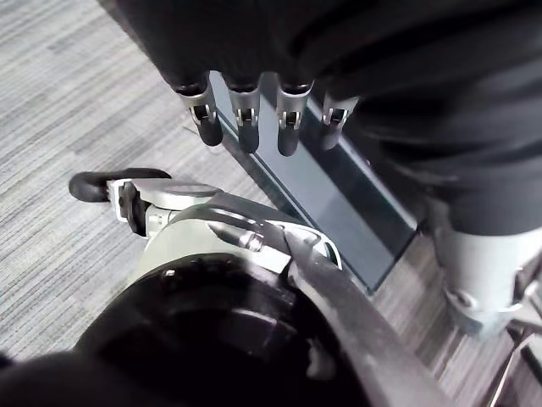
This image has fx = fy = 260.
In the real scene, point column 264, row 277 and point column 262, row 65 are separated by 10.0 cm, point to point.
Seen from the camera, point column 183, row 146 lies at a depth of 61.1 cm.
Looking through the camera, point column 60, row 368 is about 8.0 cm away.
